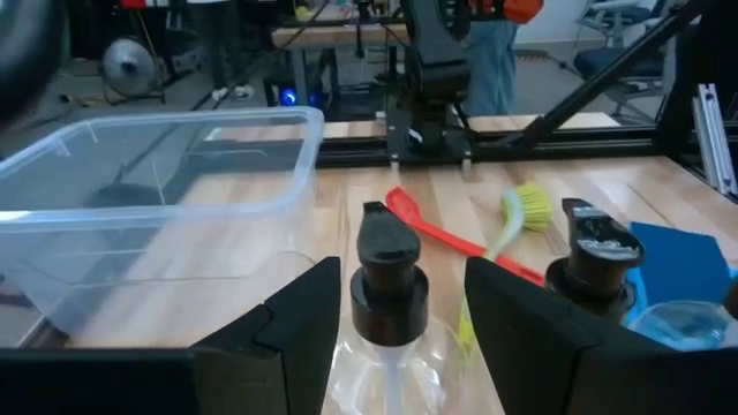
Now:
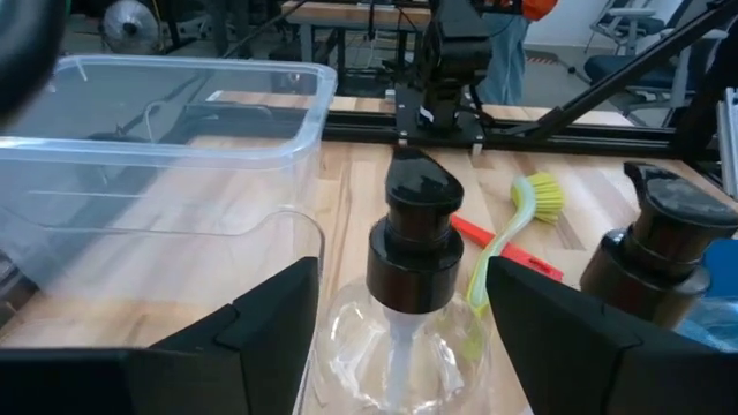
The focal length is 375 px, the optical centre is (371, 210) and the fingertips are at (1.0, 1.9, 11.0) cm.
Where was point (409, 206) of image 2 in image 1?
[377, 263]
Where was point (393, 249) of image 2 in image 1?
[371, 296]
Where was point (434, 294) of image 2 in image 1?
[410, 329]
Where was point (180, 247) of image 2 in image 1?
[190, 291]
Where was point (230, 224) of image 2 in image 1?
[234, 266]
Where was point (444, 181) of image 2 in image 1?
[404, 237]
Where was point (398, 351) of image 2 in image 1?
[388, 378]
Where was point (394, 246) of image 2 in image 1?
[371, 293]
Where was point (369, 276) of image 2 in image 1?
[355, 318]
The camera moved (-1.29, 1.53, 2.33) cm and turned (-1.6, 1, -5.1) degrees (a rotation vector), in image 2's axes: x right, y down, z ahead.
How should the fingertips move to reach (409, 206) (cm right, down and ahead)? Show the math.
In image 1: (377, 263)
Lens distortion: small
Corrected for the turn = (377, 263) rotated by (1.6, -1, 5.1) degrees = (366, 252)
Disparity in y = 252 − 206 = 46 px
Pixels from centre = 252 − 210 = 42 px
Depth = (focal length × move down − pixels from centre × move ahead) ÷ disparity = (375 × 1.53 − 42 × 2.33) ÷ 46 = (573.75 − 97.86) ÷ 46 = 475.89 ÷ 46 = 10.3 cm
Right of the camera = (x − centre x) × depth ÷ focal length = (409 − 371) × 10.3 ÷ 375 = 1.0 cm
Down from the camera = (y − centre y) × depth ÷ focal length = (206 − 210) × 10.3 ÷ 375 = -0.1 cm
From the fingertips = (right, down, depth) − fingertips = (1.0, -0.1, 10.3) − (1.0, 1.9, 11.0) = (0.0, -2.0, -0.7) cm
If I closed now, would that point be between the fingertips? no
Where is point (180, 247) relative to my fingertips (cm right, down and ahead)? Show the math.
In image 1: (190, 291)
Lens distortion: small
Corrected for the turn = (190, 291) rotated by (1.6, -1, 5.1) degrees = (177, 264)
Disparity in y = 264 − 247 = 17 px
Pixels from centre = 264 − 210 = 54 px
Depth = (focal length × move down − pixels from centre × move ahead) ÷ disparity = (375 × 1.53 − 54 × 2.33) ÷ 17 = (573.75 − 125.82) ÷ 17 = 447.93 ÷ 17 = 26.3 cm
Right of the camera ≈ -13.5 cm
Down from the camera ≈ 2.6 cm
From the fingertips = (right, down, depth) − fingertips = (-13.5, 2.6, 26.3) − (1.0, 1.9, 11.0) = (-14.5, 0.7, 15.3) cm
If I closed now, would that point be between the fingertips? no
